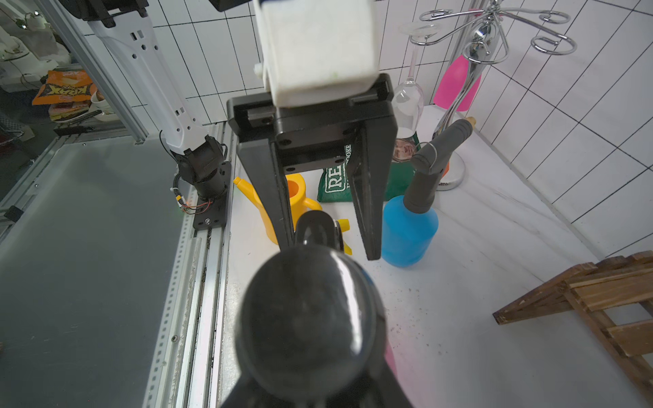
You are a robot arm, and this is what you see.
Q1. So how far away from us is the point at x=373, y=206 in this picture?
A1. Approximately 13.4 cm.

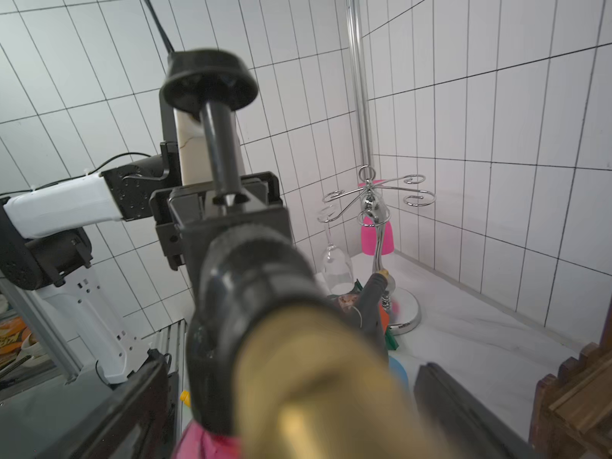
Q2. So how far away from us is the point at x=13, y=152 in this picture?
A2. Approximately 53.2 cm.

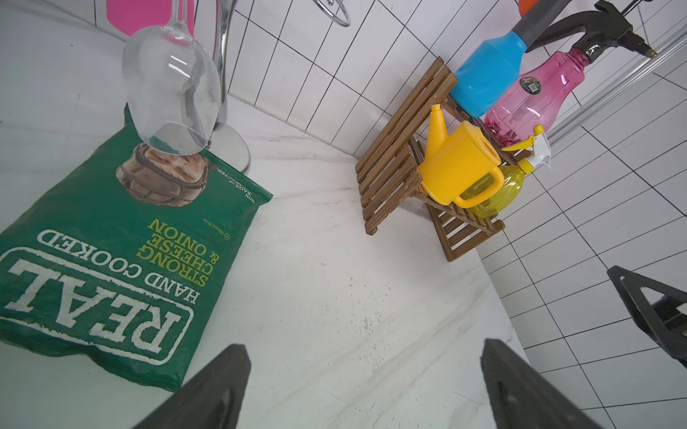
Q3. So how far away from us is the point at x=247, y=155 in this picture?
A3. Approximately 41.0 cm.

